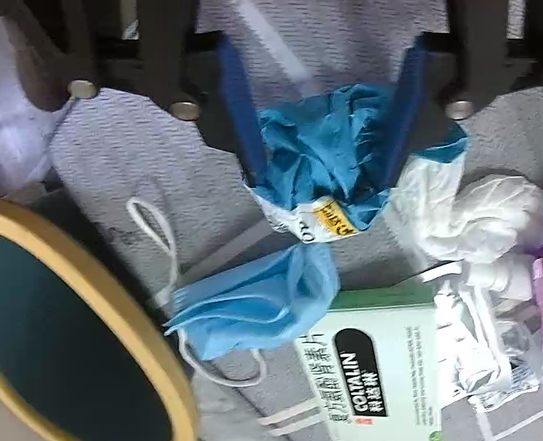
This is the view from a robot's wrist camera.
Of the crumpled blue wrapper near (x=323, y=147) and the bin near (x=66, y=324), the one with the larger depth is the bin.
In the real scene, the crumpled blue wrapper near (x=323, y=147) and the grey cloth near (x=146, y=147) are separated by 93 millimetres, point to point.
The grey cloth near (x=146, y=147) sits 159 millimetres from the camera.
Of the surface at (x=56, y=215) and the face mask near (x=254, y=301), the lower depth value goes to the face mask near (x=254, y=301).
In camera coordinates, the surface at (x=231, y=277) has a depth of 151 millimetres.
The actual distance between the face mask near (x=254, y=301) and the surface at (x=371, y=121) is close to 78 millimetres.
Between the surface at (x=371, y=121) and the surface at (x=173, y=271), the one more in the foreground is the surface at (x=371, y=121).
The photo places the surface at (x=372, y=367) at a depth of 152 millimetres.
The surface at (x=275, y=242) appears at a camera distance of 166 millimetres.
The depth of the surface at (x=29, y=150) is 187 millimetres.
